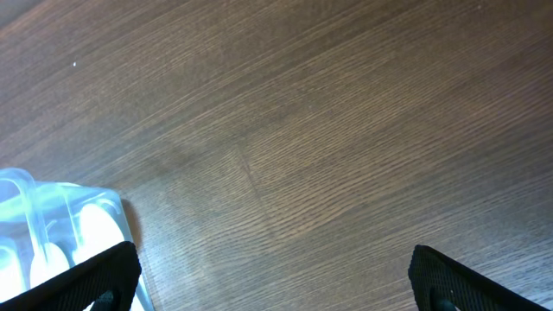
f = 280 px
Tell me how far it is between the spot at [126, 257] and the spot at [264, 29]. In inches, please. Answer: Somewhere around 9.9 in.
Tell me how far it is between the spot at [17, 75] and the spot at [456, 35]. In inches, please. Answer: Somewhere around 18.7 in.
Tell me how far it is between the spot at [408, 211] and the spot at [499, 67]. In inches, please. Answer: Somewhere around 5.6 in.
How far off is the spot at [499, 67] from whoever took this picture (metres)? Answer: I'd say 0.233 m.
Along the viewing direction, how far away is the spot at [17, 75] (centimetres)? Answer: The spot at [17, 75] sits about 33.3 cm away.
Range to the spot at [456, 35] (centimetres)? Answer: About 24.3 cm from the camera.
